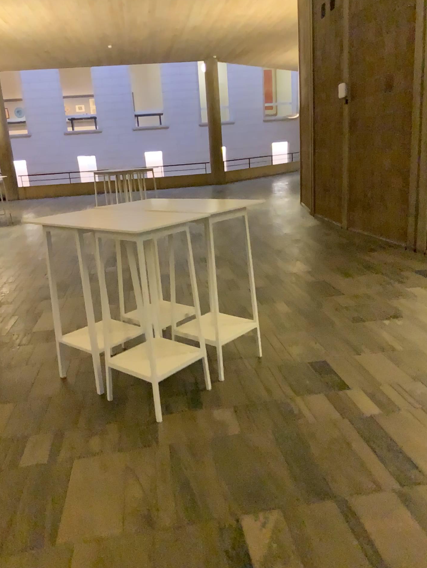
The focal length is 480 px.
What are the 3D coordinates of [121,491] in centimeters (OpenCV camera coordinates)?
(-44, 99, 229)

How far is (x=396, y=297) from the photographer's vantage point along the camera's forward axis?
4.67m

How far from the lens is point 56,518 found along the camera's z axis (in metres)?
2.15

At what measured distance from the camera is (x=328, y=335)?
12.9 feet

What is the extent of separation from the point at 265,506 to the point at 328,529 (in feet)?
0.93

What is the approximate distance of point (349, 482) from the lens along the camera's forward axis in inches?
88.7

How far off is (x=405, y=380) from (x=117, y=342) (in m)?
1.97

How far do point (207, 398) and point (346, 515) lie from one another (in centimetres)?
123

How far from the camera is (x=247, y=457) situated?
2471 mm

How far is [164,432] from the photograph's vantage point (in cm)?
274

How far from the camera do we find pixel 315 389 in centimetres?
311

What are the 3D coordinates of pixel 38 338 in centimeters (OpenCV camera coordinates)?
(-159, 49, 435)

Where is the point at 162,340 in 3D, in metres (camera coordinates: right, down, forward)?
(-0.35, 0.39, 3.29)

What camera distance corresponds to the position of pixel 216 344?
3281mm

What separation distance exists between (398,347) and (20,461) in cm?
271

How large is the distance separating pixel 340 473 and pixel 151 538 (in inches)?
36.9

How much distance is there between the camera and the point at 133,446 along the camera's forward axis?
2636 mm

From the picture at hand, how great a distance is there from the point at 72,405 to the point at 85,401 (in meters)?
0.09
